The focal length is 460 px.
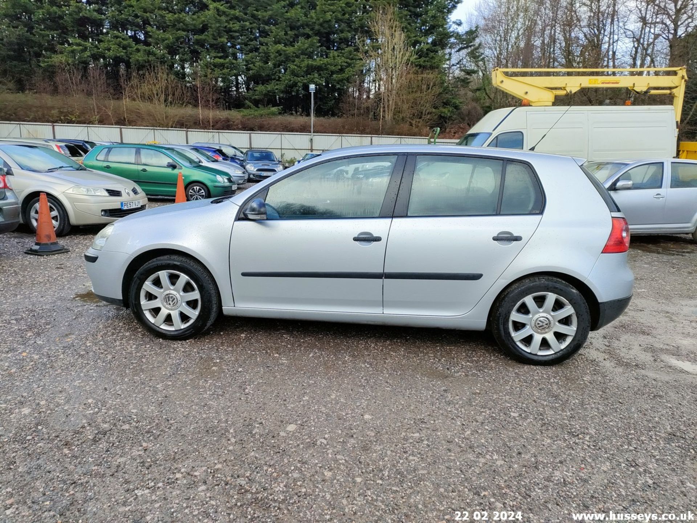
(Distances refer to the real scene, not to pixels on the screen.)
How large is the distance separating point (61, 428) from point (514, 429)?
8.54ft

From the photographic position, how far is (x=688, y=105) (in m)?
23.3

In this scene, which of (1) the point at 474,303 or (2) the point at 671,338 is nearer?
(1) the point at 474,303

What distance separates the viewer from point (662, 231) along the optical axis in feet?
26.5

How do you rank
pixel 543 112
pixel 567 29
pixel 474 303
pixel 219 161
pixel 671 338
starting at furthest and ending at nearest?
pixel 567 29
pixel 219 161
pixel 543 112
pixel 671 338
pixel 474 303

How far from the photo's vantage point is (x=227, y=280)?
3619 mm

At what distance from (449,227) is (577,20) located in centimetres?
2932

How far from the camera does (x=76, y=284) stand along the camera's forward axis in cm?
525

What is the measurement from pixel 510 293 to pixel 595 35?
28.5 metres

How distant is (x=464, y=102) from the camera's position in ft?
123

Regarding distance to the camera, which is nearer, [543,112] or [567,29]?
[543,112]

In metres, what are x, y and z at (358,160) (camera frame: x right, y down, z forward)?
(0.08, -0.79, 3.60)

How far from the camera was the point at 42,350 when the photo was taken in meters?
3.55

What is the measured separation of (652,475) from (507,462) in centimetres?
71

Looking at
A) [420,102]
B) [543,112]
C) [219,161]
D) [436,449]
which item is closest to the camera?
[436,449]

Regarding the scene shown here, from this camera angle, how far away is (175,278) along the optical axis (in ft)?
12.1

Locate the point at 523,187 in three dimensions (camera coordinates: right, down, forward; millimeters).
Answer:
(1310, -556, 3443)

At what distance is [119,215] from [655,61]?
90.2 ft

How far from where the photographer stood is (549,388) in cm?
318

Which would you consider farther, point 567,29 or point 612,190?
point 567,29

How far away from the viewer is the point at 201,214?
145 inches

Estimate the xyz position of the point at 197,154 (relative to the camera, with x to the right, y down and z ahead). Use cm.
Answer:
(-501, -356, 1527)

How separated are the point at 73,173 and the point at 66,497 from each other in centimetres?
732
